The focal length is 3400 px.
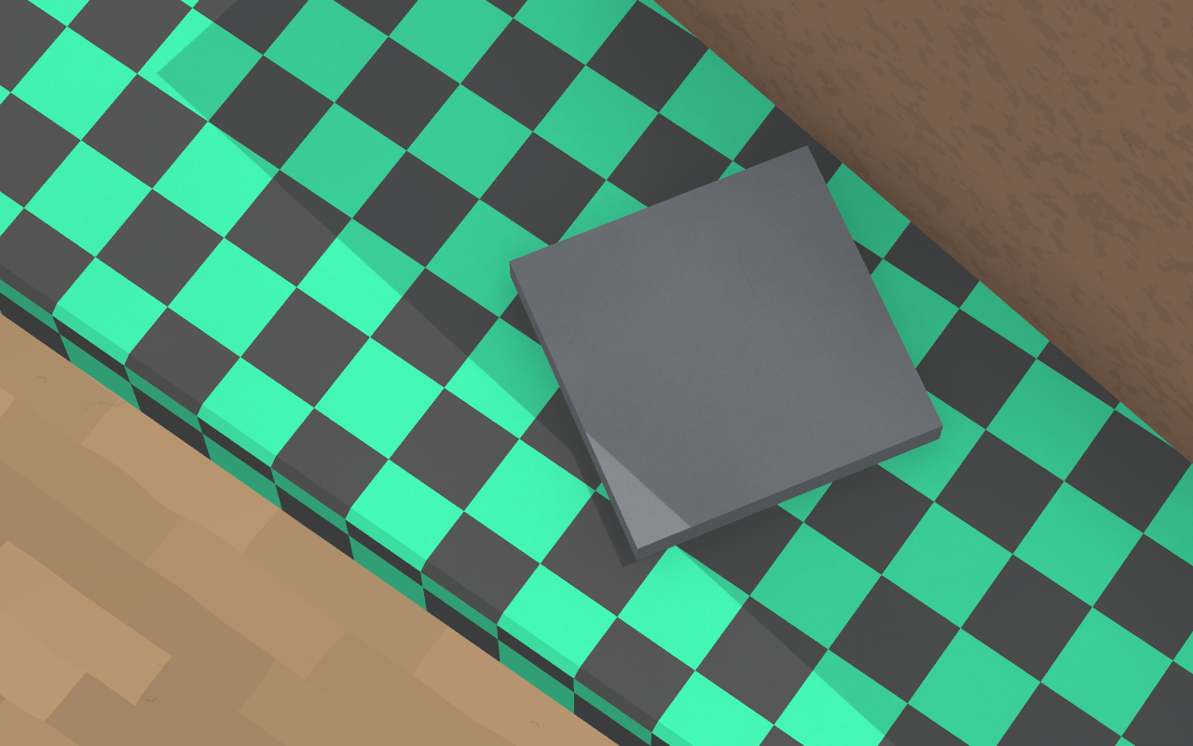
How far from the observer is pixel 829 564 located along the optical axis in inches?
24.94

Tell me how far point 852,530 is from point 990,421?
0.03 metres

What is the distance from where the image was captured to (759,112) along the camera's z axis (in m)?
0.67

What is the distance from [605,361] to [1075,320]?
88 mm

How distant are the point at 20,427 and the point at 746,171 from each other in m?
0.87

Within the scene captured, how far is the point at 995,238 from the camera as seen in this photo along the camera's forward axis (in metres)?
0.63

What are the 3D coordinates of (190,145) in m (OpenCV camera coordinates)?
(-0.079, -0.044, 0.663)

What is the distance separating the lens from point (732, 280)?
25.40 inches

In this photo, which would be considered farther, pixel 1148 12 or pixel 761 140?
pixel 761 140

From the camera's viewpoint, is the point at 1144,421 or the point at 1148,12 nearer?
the point at 1148,12

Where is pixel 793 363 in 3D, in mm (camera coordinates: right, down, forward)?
(37, -2, 639)

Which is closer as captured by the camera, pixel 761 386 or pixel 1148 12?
pixel 1148 12

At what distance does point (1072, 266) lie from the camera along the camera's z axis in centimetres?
61.5

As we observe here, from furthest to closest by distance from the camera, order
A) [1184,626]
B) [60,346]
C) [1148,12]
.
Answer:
1. [60,346]
2. [1184,626]
3. [1148,12]

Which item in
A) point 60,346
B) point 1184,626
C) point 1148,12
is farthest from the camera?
point 60,346

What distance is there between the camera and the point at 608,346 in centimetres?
64.0

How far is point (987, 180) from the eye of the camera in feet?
2.02

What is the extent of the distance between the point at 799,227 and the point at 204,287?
4.51 inches

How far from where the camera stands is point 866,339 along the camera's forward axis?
641 mm

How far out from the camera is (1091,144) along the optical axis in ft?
1.88

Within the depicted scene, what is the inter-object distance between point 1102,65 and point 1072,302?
0.289ft

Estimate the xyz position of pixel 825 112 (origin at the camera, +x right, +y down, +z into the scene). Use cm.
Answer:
(4.4, -5.0, 64.9)

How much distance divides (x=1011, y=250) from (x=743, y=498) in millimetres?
68
